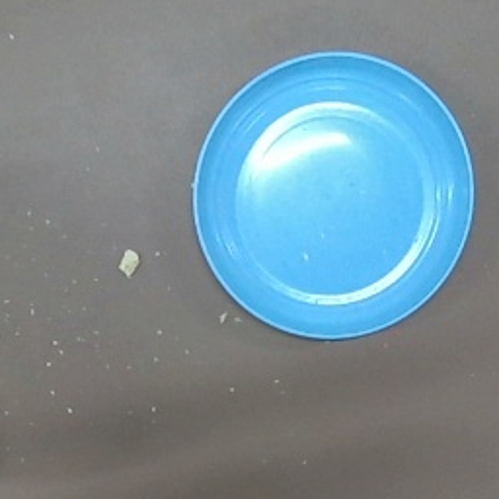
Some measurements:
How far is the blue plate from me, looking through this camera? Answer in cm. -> 54.5
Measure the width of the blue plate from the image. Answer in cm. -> 19.9
